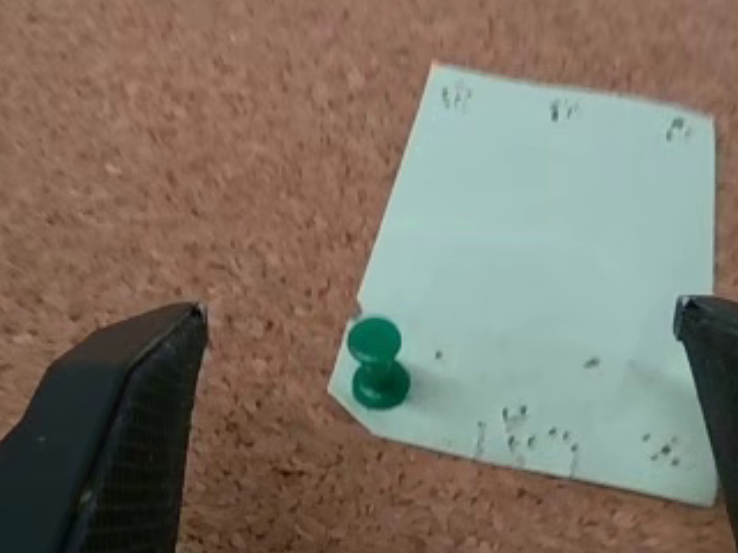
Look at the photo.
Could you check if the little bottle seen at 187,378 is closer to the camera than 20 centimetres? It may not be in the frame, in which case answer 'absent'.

absent

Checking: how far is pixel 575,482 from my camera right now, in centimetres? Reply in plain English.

About 11.3 centimetres.

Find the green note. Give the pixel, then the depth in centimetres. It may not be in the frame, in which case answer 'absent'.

552,284, 13.1 centimetres

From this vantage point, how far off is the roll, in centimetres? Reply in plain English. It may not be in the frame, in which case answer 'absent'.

absent

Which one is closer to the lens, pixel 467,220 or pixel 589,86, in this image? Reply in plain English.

Pixel 467,220 sits closer.

